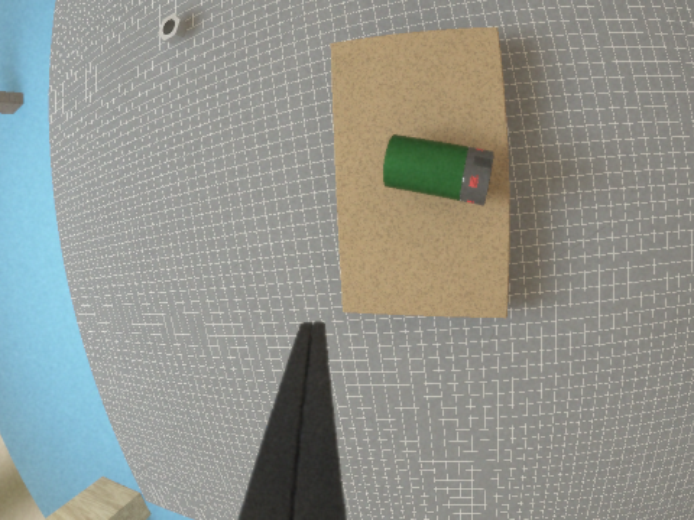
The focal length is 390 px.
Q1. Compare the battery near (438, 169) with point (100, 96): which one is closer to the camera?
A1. The battery near (438, 169).

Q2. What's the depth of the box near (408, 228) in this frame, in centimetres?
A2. 25.4 centimetres.

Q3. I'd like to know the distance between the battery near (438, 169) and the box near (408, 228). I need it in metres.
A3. 0.055 metres.

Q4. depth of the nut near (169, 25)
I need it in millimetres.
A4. 310 millimetres.

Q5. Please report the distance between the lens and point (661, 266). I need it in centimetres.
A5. 22.0 centimetres.

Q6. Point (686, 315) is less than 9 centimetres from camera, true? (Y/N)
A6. N.

